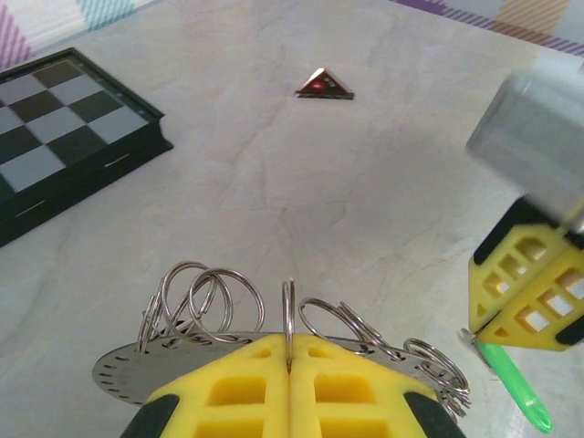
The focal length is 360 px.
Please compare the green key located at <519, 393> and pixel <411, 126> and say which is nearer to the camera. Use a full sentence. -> Of the green key located at <519, 393> and pixel <411, 126>, the camera is closer to the green key located at <519, 393>.
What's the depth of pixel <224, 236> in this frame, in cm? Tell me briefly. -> Looking through the camera, pixel <224, 236> is about 30.5 cm away.
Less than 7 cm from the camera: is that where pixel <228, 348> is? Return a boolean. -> False
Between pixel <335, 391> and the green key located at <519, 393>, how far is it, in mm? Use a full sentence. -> Taking depth into account, the green key located at <519, 393> and pixel <335, 391> are 133 mm apart.
